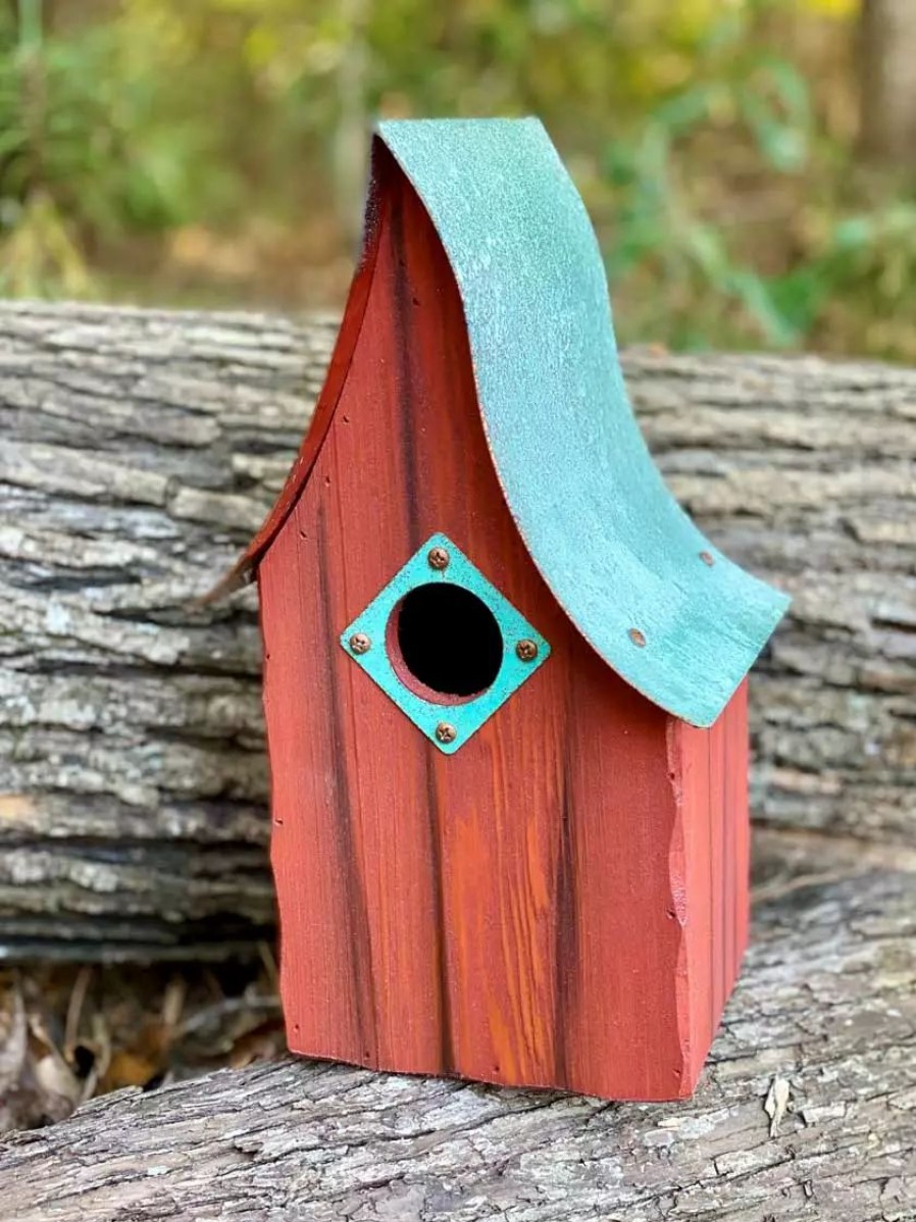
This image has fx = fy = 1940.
(1) The dark entry hole — how wide is it in reality?
Solution: 0.037 meters
(2) To grasp the turquoise diamond plate at (409, 698), what opening width is needed?
Solution: 0.052 meters
(3) Tell me the distance from the viewpoint to the dark entry hole.
Solution: 0.672 meters
